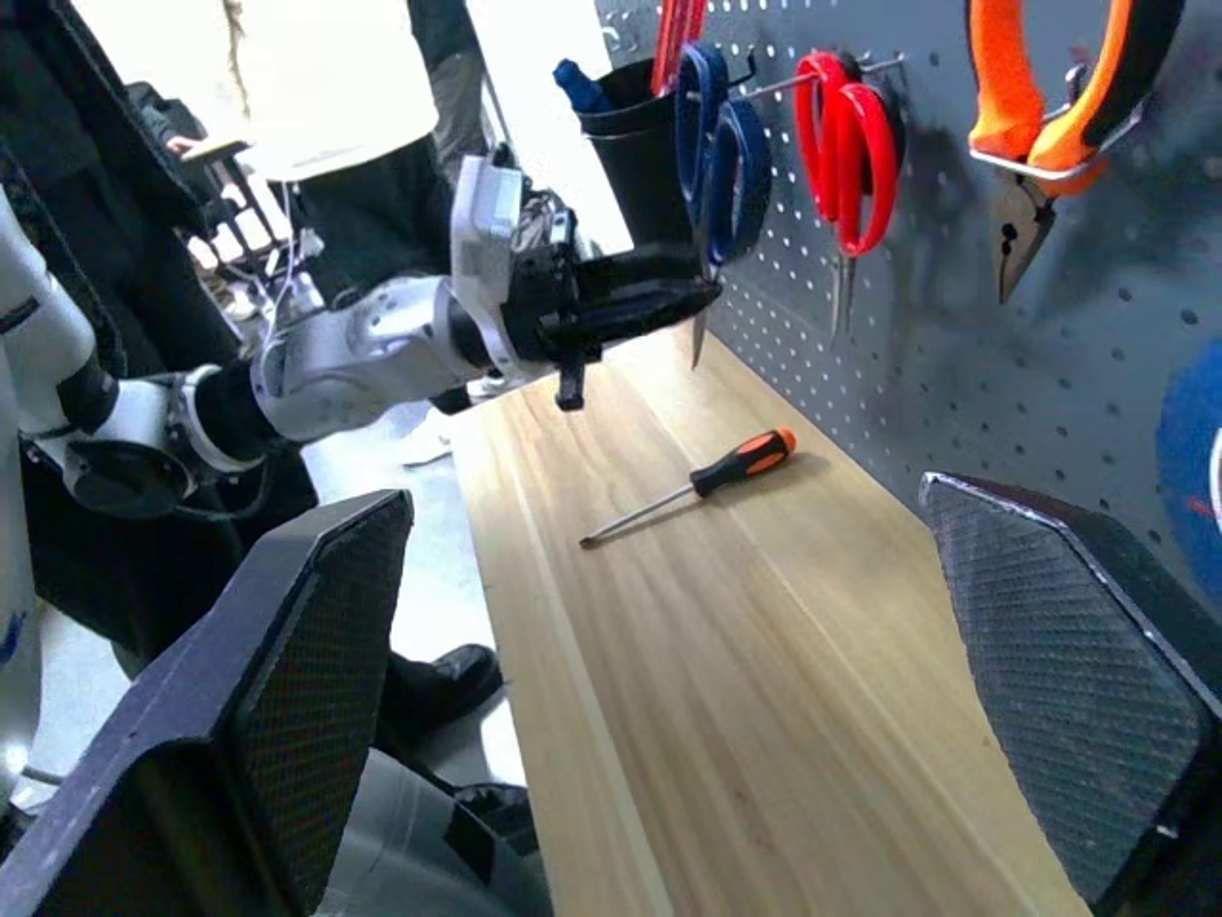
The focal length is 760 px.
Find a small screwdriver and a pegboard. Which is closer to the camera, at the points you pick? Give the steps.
Small screwdriver: at (760, 453), depth ≈ 56.5 cm
Pegboard: at (1033, 392), depth ≈ 33.1 cm
Compare the depths: 33.1 < 56.5
Answer: pegboard
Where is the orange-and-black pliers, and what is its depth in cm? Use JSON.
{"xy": [1012, 132], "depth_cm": 22.9}
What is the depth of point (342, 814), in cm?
7.7
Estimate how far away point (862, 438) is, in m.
0.524
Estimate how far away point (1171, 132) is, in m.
0.217
